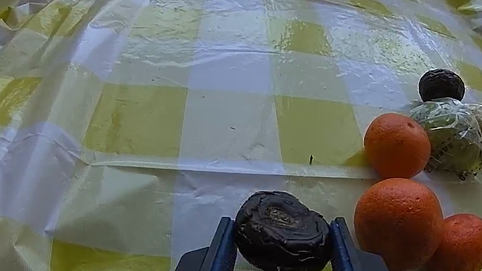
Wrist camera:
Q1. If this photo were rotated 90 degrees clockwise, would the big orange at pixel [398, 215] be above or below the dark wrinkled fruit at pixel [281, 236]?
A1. below

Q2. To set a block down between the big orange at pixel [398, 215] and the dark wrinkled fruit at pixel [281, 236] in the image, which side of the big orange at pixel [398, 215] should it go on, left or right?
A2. left

